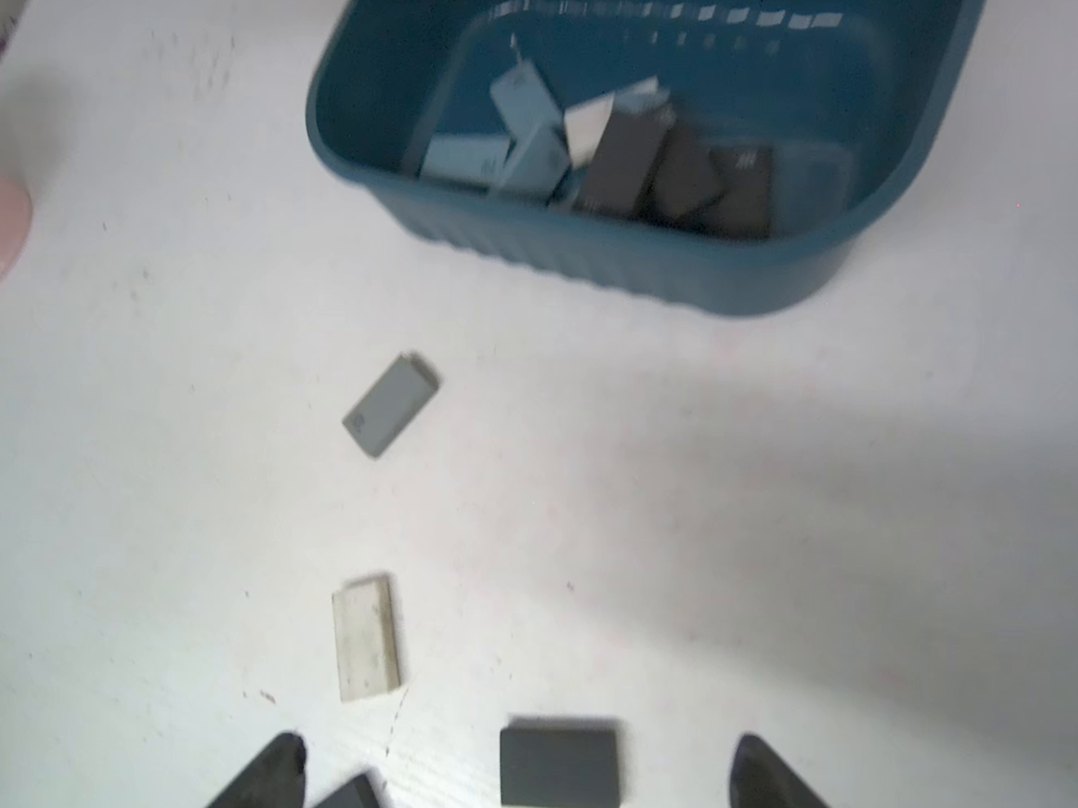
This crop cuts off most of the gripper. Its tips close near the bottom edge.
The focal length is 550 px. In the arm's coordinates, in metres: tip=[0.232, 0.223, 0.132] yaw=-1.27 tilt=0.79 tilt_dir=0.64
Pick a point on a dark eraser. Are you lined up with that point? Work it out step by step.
Dark eraser: pixel (559, 764)
Spot straight below the gripper: (616, 685)
Offset right in the image ≈ -0.022 m
Offset up in the image ≈ -0.027 m
Image right, in the arm's axes = (cos(yaw), sin(yaw)) = (cos(-1.27), sin(-1.27)) = (0.296, -0.955)
Image up, in the arm's axes = (-sin(yaw), cos(yaw)) = (0.955, 0.296)
Move = offset right × image right + offset up × image up = -0.022 × (0.296, -0.955) + (-0.027) × (0.955, 0.296) = (-0.032, 0.013) m
Goal = tip + move = (0.232, 0.223) + (-0.032, 0.013) = (0.200, 0.236) m
Length of the move = √((-0.032)² + 0.013²) = 0.035 m
Lined up (within 0.02 m)? 0.035 ≥ 0.02, so no
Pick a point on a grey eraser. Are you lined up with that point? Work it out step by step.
Grey eraser: pixel (400, 392)
Spot straight below the gripper: (616, 685)
Offset right in the image ≈ -0.098 m
Offset up in the image ≈ 0.120 m
Image right, in the arm's axes = (cos(yaw), sin(yaw)) = (cos(-1.27), sin(-1.27)) = (0.296, -0.955)
Image up, in the arm's axes = (-sin(yaw), cos(yaw)) = (0.955, 0.296)
Move = offset right × image right + offset up × image up = -0.098 × (0.296, -0.955) + 0.120 × (0.955, 0.296) = (0.086, 0.129) m
Goal = tip + move = (0.232, 0.223) + (0.086, 0.129) = (0.318, 0.352) m
Length of the move = √(0.086² + 0.129²) = 0.155 m
Lined up (within 0.02 m)? 0.155 ≥ 0.02, so no
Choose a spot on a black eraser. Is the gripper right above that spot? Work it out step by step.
Black eraser: pixel (613, 192)
Spot straight below the gripper: (616, 685)
Offset right in the image ≈ 0.012 m
Offset up in the image ≈ 0.177 m
Image right, in the arm's axes = (cos(yaw), sin(yaw)) = (cos(-1.27), sin(-1.27)) = (0.296, -0.955)
Image up, in the arm's axes = (-sin(yaw), cos(yaw)) = (0.955, 0.296)
Move = offset right × image right + offset up × image up = 0.012 × (0.296, -0.955) + 0.177 × (0.955, 0.296) = (0.173, 0.041) m
Goal = tip + move = (0.232, 0.223) + (0.173, 0.041) = (0.405, 0.264) m
Length of the move = √(0.173² + 0.041²) = 0.178 m
Lined up (within 0.02 m)? 0.178 ≥ 0.02, so no
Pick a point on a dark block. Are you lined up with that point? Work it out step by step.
Dark block: pixel (739, 216)
Spot straight below the gripper: (616, 685)
Offset right in the image ≈ 0.060 m
Offset up in the image ≈ 0.172 m
Image right, in the arm's axes = (cos(yaw), sin(yaw)) = (cos(-1.27), sin(-1.27)) = (0.296, -0.955)
Image up, in the arm's axes = (-sin(yaw), cos(yaw)) = (0.955, 0.296)
Move = offset right × image right + offset up × image up = 0.060 × (0.296, -0.955) + 0.172 × (0.955, 0.296) = (0.182, -0.006) m
Goal = tip + move = (0.232, 0.223) + (0.182, -0.006) = (0.414, 0.217) m
Length of the move = √(0.182² + (-0.006)²) = 0.182 m
Lined up (within 0.02 m)? 0.182 ≥ 0.02, so no
